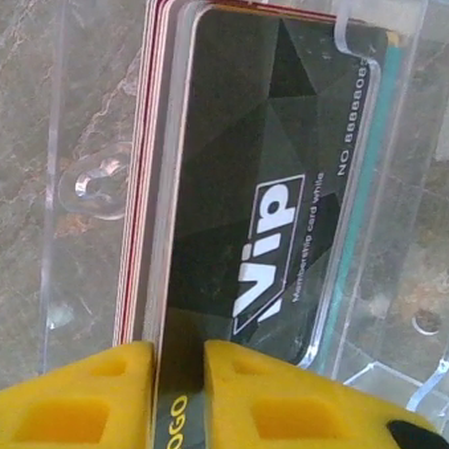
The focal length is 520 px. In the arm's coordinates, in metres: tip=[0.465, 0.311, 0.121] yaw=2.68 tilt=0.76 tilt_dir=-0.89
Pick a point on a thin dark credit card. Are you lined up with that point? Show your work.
Thin dark credit card: pixel (281, 101)
Where the gripper would land if lowered vertically: (180, 365)
Offset right in the picture ≈ 0.010 m
Offset up in the picture ≈ 0.047 m
Picture right, in the arm's axes = (cos(yaw), sin(yaw)) = (cos(2.68), sin(2.68)) = (-0.895, 0.445)
Picture up, in the arm's axes = (-sin(yaw), cos(yaw)) = (-0.445, -0.895)
Move = offset right × picture right + offset up × picture up = 0.010 × (-0.895, 0.445) + 0.047 × (-0.445, -0.895) = (-0.030, -0.038) m
Goal = tip + move = (0.465, 0.311) + (-0.030, -0.038) = (0.435, 0.273) m
Distance to move = √((-0.030)² + (-0.038)²) = 0.048 m
Lined up (within 0.02 m)? 0.048 ≥ 0.02, so no
